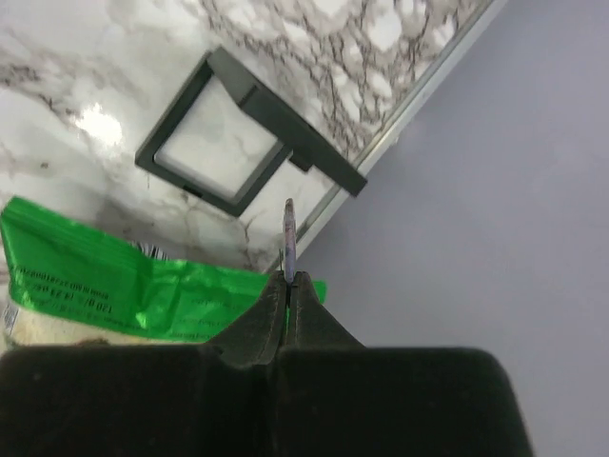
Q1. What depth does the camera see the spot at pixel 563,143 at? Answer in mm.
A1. 212 mm

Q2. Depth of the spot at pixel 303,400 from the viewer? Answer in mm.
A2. 31 mm

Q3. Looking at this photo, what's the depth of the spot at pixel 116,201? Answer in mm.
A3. 208 mm

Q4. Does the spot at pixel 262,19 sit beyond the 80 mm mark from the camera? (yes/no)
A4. yes

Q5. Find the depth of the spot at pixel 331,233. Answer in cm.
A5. 30.9 cm

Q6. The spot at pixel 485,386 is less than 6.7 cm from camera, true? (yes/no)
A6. yes

